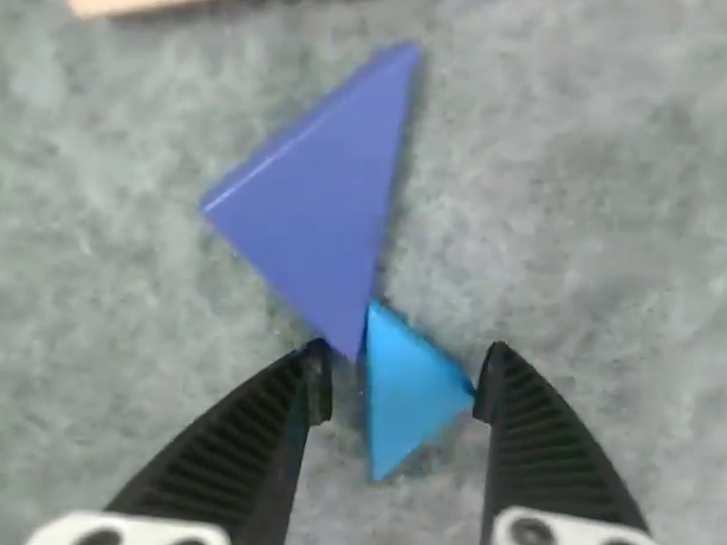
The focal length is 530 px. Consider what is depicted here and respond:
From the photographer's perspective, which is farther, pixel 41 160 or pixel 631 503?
pixel 41 160

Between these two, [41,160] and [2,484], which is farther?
[2,484]

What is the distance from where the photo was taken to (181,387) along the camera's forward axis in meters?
0.123

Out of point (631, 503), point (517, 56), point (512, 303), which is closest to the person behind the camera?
point (631, 503)

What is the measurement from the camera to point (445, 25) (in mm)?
95

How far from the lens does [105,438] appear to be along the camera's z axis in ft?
0.417

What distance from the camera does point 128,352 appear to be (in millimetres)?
118

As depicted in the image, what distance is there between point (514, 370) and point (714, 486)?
0.093 metres

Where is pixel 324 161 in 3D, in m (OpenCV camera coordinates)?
(-0.007, -0.020, 0.095)

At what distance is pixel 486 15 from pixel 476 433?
0.097m

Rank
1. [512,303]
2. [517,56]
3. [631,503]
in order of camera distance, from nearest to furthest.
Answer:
[631,503] < [517,56] < [512,303]

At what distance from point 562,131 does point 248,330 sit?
7.7 centimetres

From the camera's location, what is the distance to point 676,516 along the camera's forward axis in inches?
6.18

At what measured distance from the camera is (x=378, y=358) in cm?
11.3

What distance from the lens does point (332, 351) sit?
123mm

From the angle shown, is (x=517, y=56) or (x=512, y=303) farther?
(x=512, y=303)

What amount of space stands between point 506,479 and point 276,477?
37 millimetres

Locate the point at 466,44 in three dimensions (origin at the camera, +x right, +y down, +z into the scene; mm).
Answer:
(19, -42, 97)

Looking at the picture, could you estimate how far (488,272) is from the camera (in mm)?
117

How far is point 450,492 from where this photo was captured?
0.475 feet

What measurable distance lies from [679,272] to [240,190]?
0.323 ft

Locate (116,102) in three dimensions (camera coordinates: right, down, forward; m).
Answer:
(-0.044, -0.030, 0.096)

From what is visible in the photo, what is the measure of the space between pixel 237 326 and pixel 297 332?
0.043 ft
